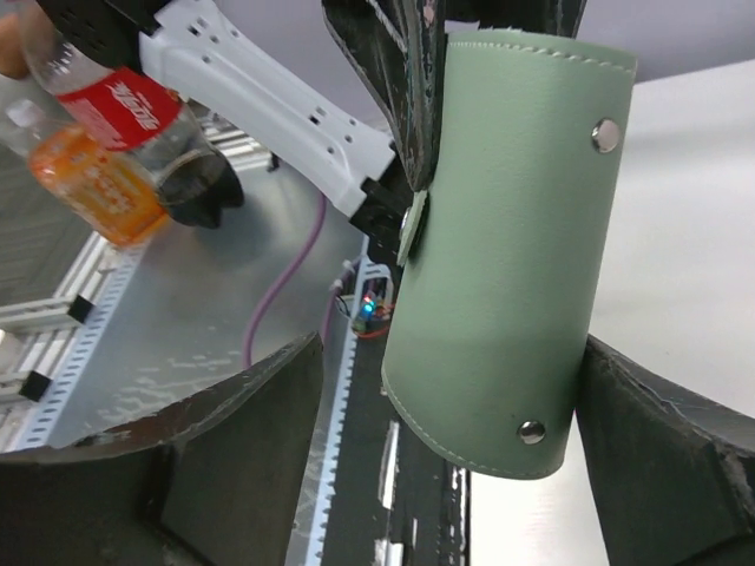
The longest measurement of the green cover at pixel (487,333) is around 9.8 cm.
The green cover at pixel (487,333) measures 4.3 cm across.
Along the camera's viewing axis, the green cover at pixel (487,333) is 11.6 cm out.
